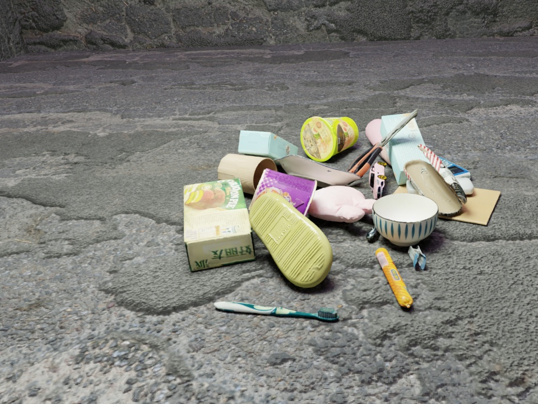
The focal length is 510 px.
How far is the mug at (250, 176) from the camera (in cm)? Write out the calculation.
Edge pixels: (219, 162), (277, 170)
Physical size ~ 12.9 cm
Size in the image = sqrt((277 - 219)**2 + (170 - 162)**2) = 59 px
Distance from the camera = focal length * physical size / size in the image = 510 * 12.9 / 59 = 111.5 cm
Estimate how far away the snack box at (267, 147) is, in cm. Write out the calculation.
Edge pixels: (239, 139), (298, 151)
Physical size ~ 13.9 cm
Size in the image = sqrt((298 - 239)**2 + (151 - 139)**2) = 60 px
Distance from the camera = focal length * physical size / size in the image = 510 * 13.9 / 60 = 118.2 cm
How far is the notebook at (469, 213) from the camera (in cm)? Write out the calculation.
Edge pixels: (393, 193), (495, 207)
Physical size ~ 21.1 cm
Size in the image = sqrt((495 - 393)**2 + (207 - 193)**2) = 103 px
Distance from the camera = focal length * physical size / size in the image = 510 * 21.1 / 103 = 104.5 cm
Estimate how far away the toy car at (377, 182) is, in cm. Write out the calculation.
Edge pixels: (377, 161), (377, 199)
Physical size ~ 8.0 cm
Size in the image = 199 - 161 = 38 px
Distance from the camera = focal length * physical size / size in the image = 510 * 8.0 / 38 = 107.4 cm
